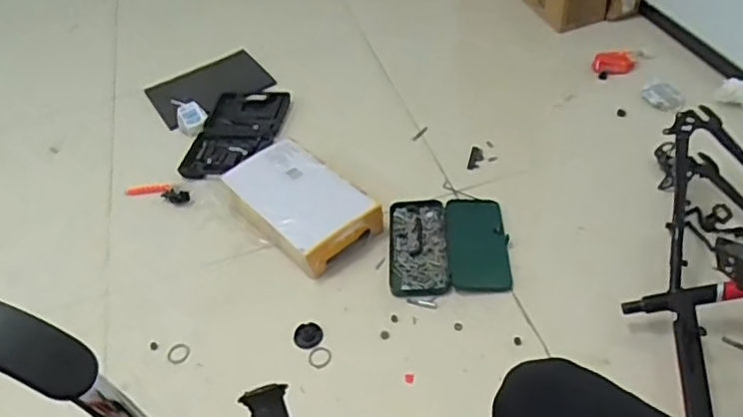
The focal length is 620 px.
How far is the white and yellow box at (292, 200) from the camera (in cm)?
138.8
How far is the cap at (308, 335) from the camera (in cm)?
120.4
